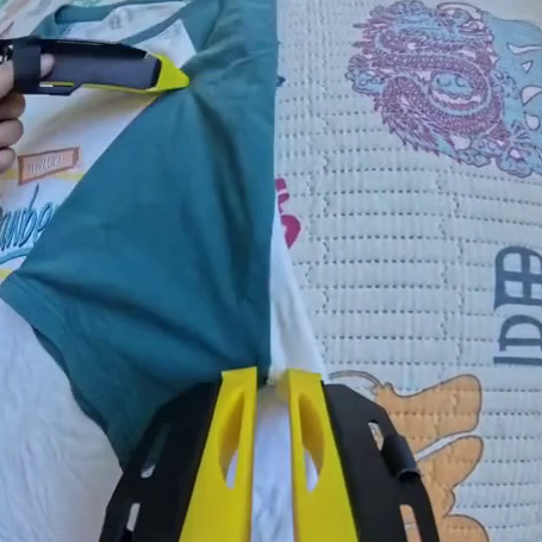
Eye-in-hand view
[request] Which is at a greater distance from the camera, the spot at pixel column 225, row 399 or the spot at pixel column 83, row 442?
[reply] The spot at pixel column 83, row 442.
[request] Which is at a greater distance from the camera, the spot at pixel column 68, row 312 or the spot at pixel column 524, row 136?
[reply] The spot at pixel column 68, row 312.
[request] How much distance lies between the spot at pixel column 537, row 235 and the spot at pixel column 237, row 355, point to point? Roughly is fine.
[reply] 17 cm.
